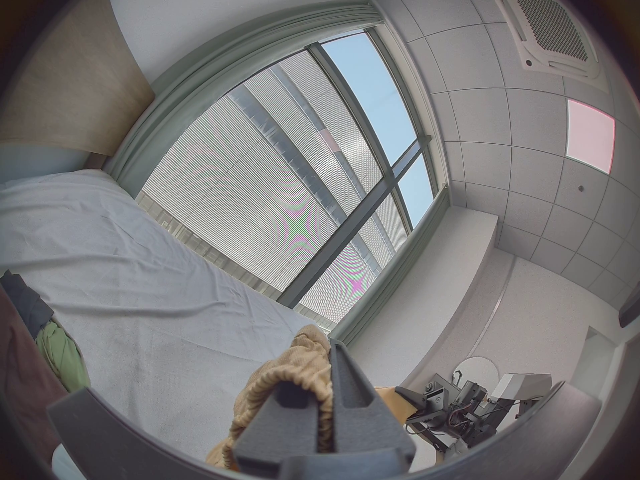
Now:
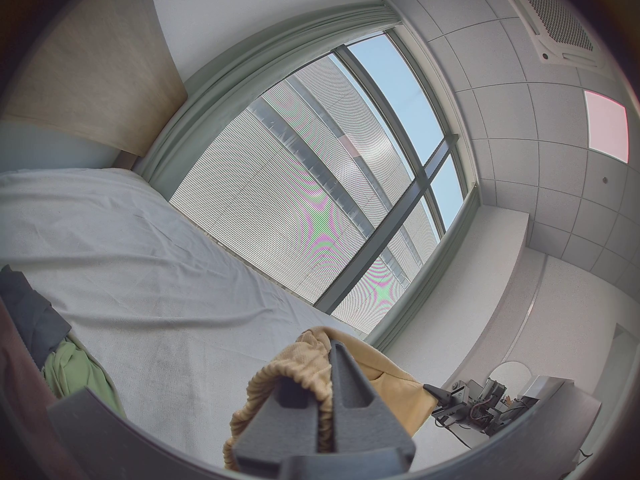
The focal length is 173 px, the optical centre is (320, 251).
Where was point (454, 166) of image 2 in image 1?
[426, 166]
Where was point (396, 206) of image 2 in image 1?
[363, 202]
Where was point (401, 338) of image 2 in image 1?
[367, 331]
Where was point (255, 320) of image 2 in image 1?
[205, 311]
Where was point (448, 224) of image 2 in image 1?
[415, 222]
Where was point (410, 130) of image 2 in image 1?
[380, 130]
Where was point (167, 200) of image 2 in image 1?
[134, 197]
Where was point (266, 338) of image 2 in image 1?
[213, 328]
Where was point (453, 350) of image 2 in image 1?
[416, 344]
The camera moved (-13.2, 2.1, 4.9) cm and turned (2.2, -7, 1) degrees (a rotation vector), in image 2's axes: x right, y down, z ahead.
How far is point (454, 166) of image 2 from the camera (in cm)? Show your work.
In image 1: (426, 166)
Lens distortion: too large to triangulate
Estimated depth ≈ 185.8 cm
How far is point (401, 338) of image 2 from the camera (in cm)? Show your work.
In image 1: (367, 331)
Lens distortion: too large to triangulate
Estimated depth ≈ 182.5 cm
